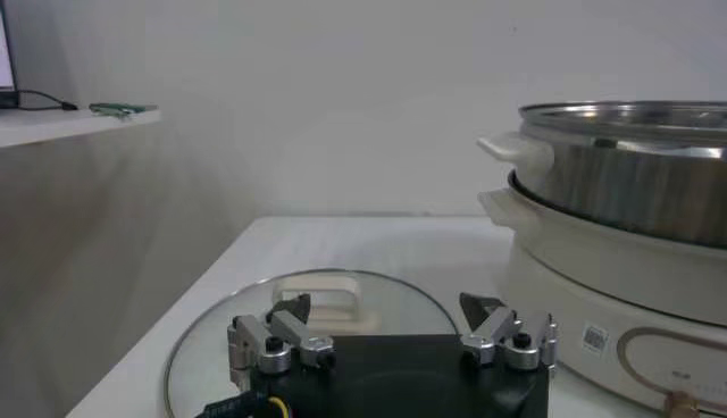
the cover seen at x=206, y=340 distance from lens: 0.384 m
lens-to-surface at x=149, y=293 distance: 0.809 m
farther item, the surface at x=223, y=287 vs the surface at x=607, y=85: The surface at x=607, y=85
distance from camera to the surface at x=397, y=212: 0.715 m
estimated depth of the surface at x=149, y=383: 0.333 m
closer one (the surface at x=102, y=279, the surface at x=277, y=47): The surface at x=277, y=47
the surface at x=149, y=383 ↔ the cover seen at x=206, y=340 distance: 0.063 m
